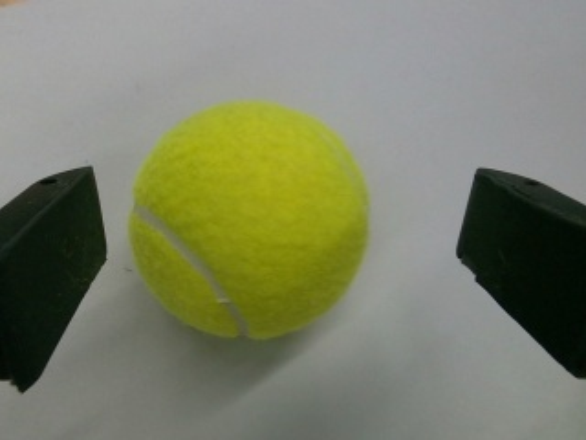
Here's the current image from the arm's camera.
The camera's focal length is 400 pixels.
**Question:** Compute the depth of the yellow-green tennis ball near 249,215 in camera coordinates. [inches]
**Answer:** 3.3

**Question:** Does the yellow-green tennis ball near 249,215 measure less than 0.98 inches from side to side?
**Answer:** No.

